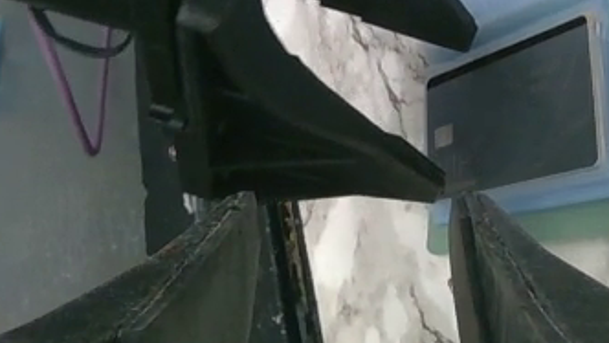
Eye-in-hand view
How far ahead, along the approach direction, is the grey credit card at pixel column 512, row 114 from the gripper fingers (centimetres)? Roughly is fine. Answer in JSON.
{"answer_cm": 9}
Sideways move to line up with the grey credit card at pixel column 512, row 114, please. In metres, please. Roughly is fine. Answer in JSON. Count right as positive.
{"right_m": 0.05}
